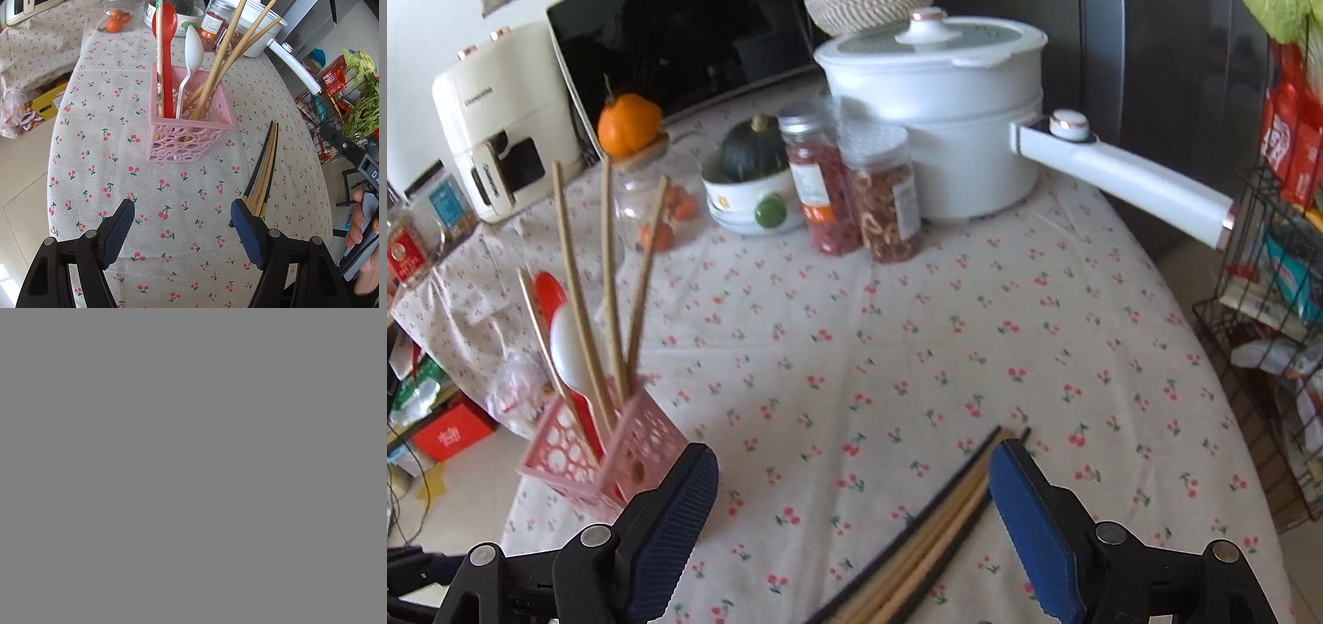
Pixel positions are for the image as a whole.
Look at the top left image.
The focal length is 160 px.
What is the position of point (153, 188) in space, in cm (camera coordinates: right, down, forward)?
(-4.5, 4.3, 19.6)

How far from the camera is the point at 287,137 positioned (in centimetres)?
33.1

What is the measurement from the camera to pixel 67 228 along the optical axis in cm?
13.6

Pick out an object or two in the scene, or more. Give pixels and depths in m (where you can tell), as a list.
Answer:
- cherry-print tablecloth (111, 140): 0.200 m
- pink perforated utensil holder (188, 130)
- white spoon (192, 54): 0.127 m
- red spoon (166, 36): 0.120 m

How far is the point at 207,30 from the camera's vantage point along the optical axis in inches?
11.54

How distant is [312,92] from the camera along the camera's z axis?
0.35m

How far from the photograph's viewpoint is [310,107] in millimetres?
487

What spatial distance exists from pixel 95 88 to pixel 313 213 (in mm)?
509

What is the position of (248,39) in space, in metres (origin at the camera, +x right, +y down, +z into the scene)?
(0.062, -0.117, 0.125)

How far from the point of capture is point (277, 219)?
236 mm

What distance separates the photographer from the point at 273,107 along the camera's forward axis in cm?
35.6

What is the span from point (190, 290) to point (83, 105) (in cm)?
31.1

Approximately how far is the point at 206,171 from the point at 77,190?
0.585 ft

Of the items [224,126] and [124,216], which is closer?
[124,216]

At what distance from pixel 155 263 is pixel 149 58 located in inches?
13.84

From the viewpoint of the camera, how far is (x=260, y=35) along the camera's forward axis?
0.418 ft

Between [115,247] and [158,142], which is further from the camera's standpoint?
[158,142]

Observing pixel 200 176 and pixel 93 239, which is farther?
pixel 200 176
